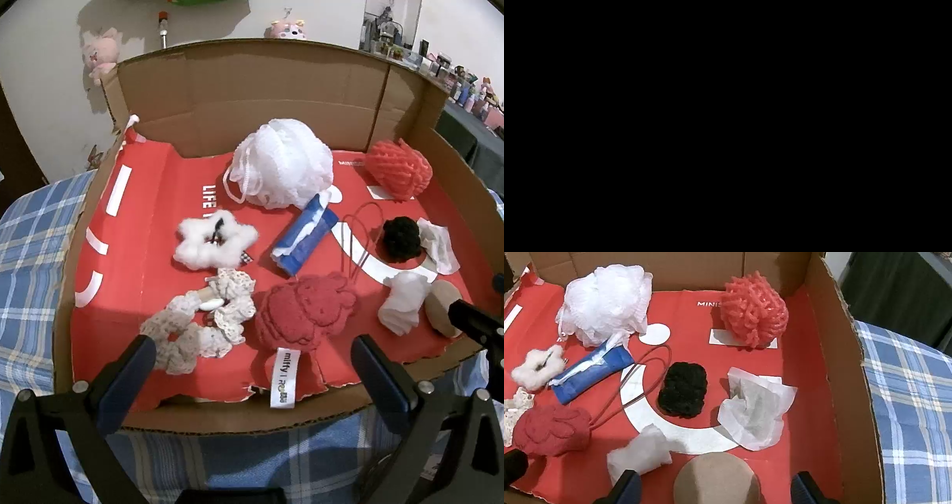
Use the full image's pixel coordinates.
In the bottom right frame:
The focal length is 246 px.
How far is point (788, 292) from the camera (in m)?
0.25
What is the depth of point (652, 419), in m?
0.18
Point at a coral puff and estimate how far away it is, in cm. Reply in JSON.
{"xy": [754, 312], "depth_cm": 17.9}
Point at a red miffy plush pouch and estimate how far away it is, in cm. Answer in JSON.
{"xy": [551, 431], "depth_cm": 14.6}
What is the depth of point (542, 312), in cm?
23.6
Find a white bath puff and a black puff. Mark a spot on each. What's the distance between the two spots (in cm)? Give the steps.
White bath puff: pixel (609, 308), depth ≈ 18.5 cm
Black puff: pixel (683, 390), depth ≈ 16.7 cm
Gap across the image ≈ 10.1 cm
Depth gap = 18.5 - 16.7 = 1.8 cm
Total distance = √(gap across the image² + depth gap²) = √(10.1² + 1.8²) = 10.3 cm
